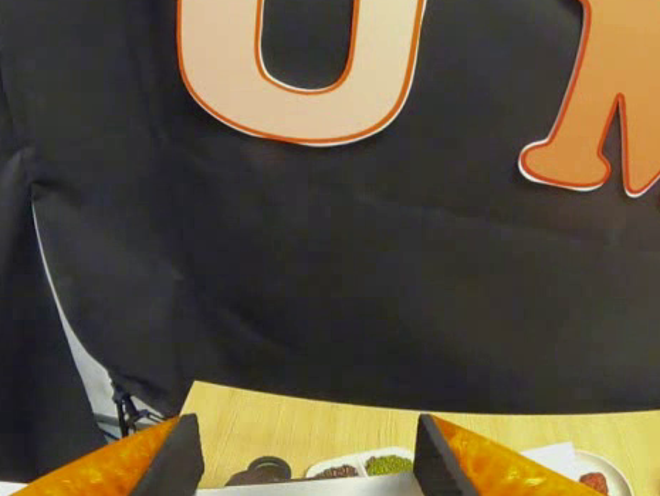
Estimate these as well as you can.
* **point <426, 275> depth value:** 22.1 inches
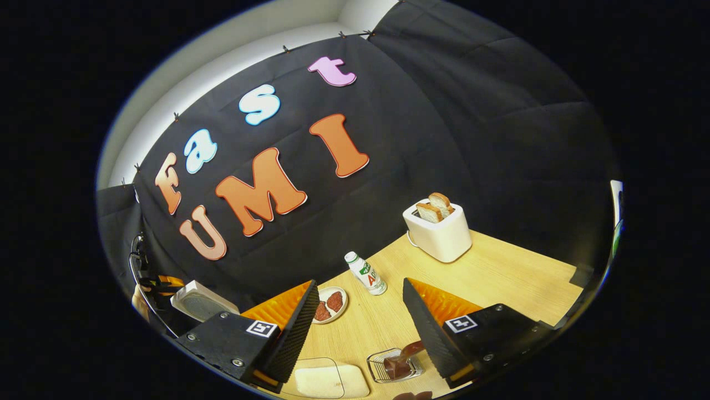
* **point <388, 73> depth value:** 28.7 inches
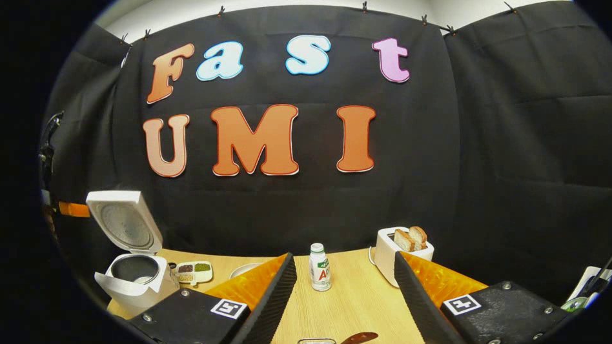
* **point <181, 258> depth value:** 27.1 inches
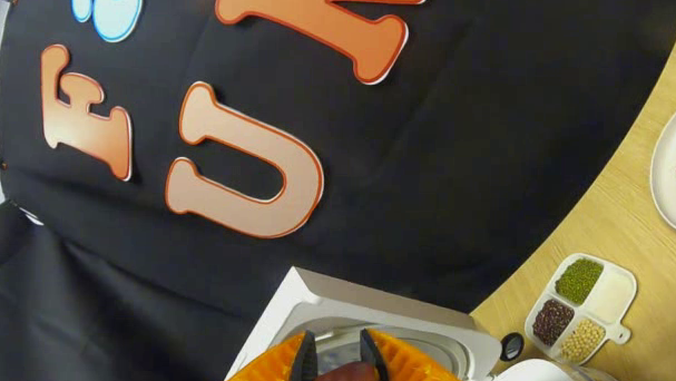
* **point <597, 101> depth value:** 18.6 inches
